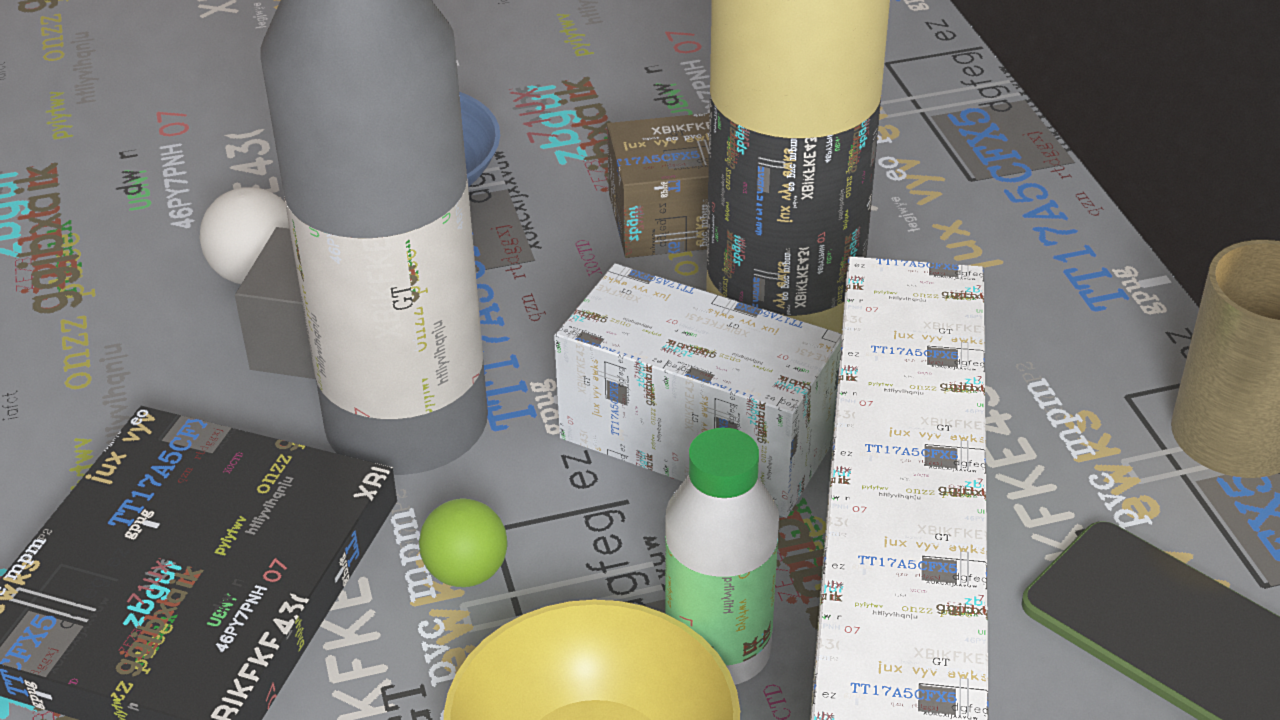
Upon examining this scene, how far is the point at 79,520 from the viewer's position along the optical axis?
2.912 ft

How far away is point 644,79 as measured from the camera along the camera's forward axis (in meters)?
1.228

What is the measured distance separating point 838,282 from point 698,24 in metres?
0.371

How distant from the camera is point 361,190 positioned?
0.825 meters

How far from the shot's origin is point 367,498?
2.942 feet

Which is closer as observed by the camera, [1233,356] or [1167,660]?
[1167,660]

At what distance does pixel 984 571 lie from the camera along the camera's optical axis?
2.091ft

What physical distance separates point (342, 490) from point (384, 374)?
61mm

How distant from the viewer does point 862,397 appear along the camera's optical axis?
27.79 inches

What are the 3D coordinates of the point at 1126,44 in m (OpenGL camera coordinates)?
(0.411, 0.267, -1.533)

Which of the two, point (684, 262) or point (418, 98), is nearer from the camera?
point (418, 98)

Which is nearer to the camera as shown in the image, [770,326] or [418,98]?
[418,98]

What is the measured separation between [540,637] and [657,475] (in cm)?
14.6

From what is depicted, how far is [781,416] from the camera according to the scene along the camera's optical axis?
2.874ft

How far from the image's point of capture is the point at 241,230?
1.026 meters

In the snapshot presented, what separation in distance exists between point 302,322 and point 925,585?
0.454 meters

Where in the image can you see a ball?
[463,543]

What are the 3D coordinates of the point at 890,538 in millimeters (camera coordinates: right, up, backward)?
(90, -64, -650)
